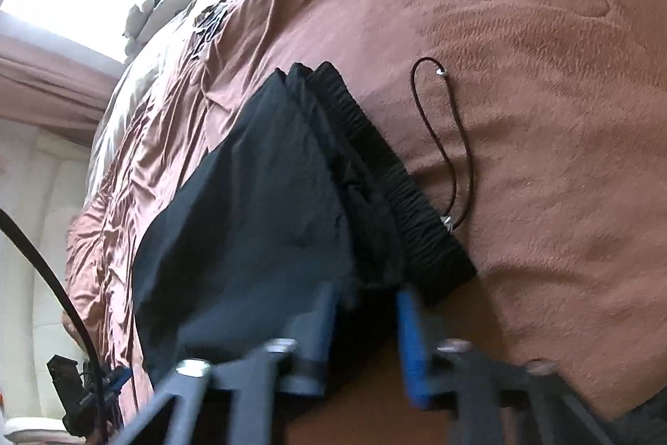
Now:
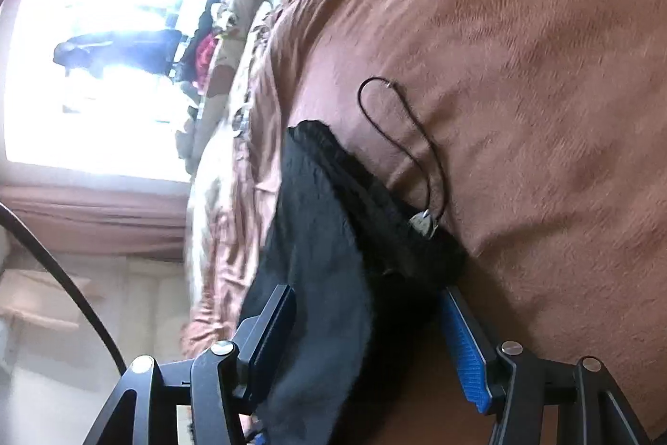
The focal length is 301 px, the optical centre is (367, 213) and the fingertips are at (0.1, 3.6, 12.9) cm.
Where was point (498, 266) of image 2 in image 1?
[500, 291]
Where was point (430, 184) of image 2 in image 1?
[456, 190]
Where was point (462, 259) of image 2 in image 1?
[468, 275]
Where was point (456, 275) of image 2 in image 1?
[455, 284]
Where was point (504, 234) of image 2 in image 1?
[518, 267]
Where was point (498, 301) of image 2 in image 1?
[486, 318]
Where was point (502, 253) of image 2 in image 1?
[509, 281]
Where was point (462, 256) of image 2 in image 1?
[468, 272]
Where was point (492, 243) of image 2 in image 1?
[504, 269]
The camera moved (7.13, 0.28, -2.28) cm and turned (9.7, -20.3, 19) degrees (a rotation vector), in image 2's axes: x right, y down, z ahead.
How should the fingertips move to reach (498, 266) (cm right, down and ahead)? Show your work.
In image 1: (500, 291)
Lens distortion: noticeable, but triangulation still works here
Corrected for the turn = (500, 291) rotated by (-9.7, 20.3, -19) degrees = (710, 293)
Disparity in x = 710 - 498 = 212 px
Pixels from centre = 710 - 367 = 343 px
Depth = (focal length * move right - pixels from centre * move ahead) / disparity = (301 * 7.13 - 343 * (-2.28)) / 212 = (2146.13 - (-782.04)) / 212 = 2928.17 / 212 = 13.8 cm
Right of the camera ≈ 6.6 cm
Down from the camera ≈ 2.6 cm
Offset = (right, down, depth) - fingertips = (6.6, 2.6, 13.8) - (0.1, 3.6, 12.9) = (6.5, -1.0, 0.9) cm
Between the fingers? no
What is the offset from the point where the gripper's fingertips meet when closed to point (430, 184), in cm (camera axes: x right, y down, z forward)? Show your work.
In image 1: (456, 190)
Lens distortion: small
Corrected for the turn = (456, 190) rotated by (-9.7, 20.3, -19) degrees = (582, 188)
Disparity in x = 582 - 430 = 152 px
Pixels from centre = 582 - 367 = 215 px
Depth = (focal length * move right - pixels from centre * move ahead) / disparity = (301 * 7.13 - 215 * (-2.28)) / 152 = (2146.13 - (-490.2)) / 152 = 2636.33 / 152 = 17.3 cm
Right of the camera = (x - centre x) * depth / focal length = (430 - 367) * 17.3 / 301 = 3.6 cm
Down from the camera = (y - centre y) * depth / focal length = (184 - 213) * 17.3 / 301 = -1.7 cm
Offset = (right, down, depth) - fingertips = (3.6, -1.7, 17.3) - (0.1, 3.6, 12.9) = (3.5, -5.3, 4.4) cm
Between the fingers? no
